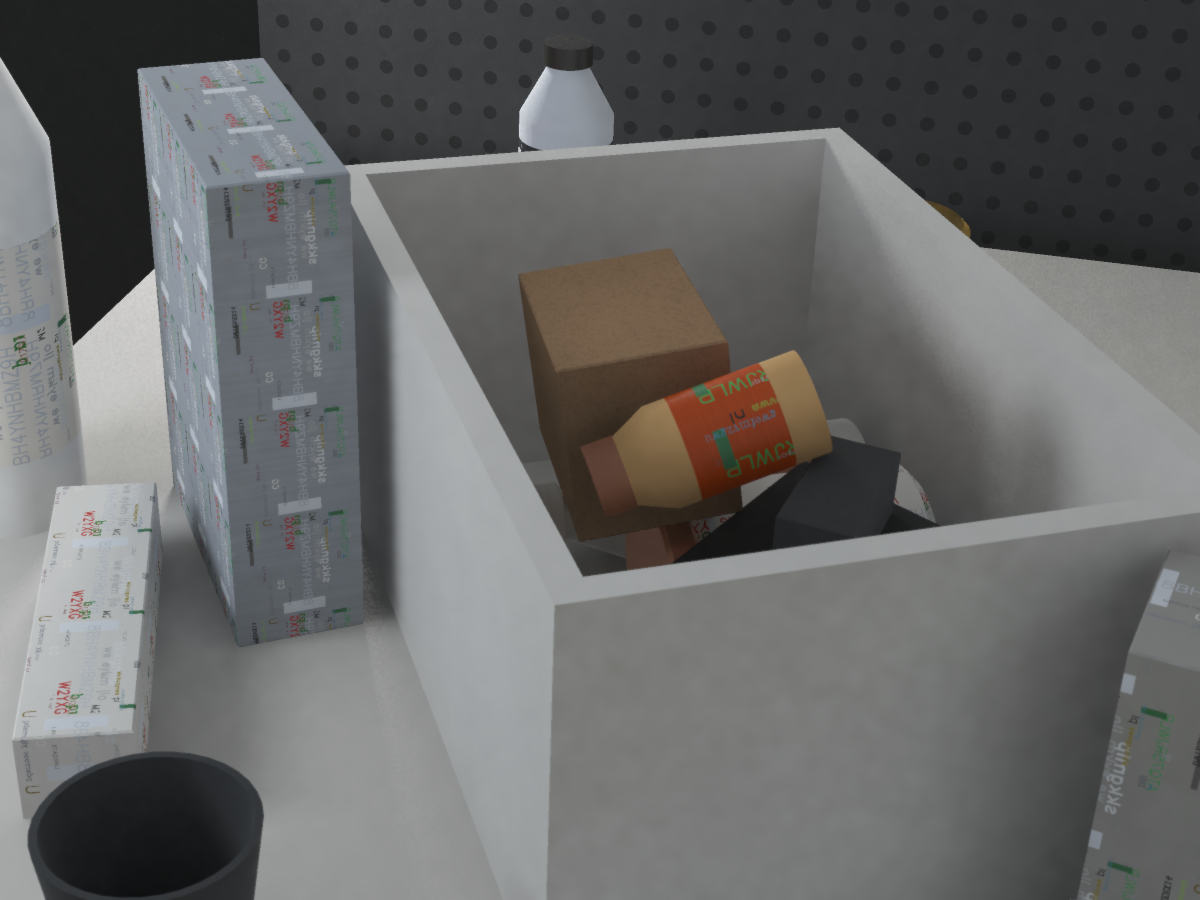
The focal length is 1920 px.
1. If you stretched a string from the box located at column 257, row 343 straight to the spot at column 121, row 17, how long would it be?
133.7 cm
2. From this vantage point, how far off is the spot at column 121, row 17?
200.9 cm
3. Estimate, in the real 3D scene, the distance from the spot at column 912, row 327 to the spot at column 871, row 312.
4.5 cm
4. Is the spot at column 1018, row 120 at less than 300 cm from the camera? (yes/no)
yes
